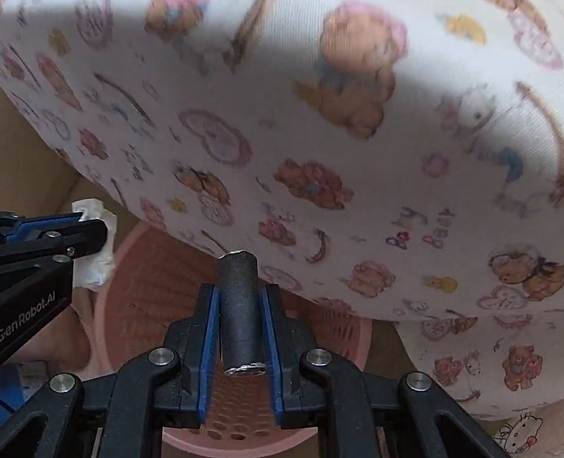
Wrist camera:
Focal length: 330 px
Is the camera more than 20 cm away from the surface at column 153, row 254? yep
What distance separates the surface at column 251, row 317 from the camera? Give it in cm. ~11.1 cm
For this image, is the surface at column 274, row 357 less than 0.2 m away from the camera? yep
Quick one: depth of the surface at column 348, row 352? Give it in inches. ~10.4 in
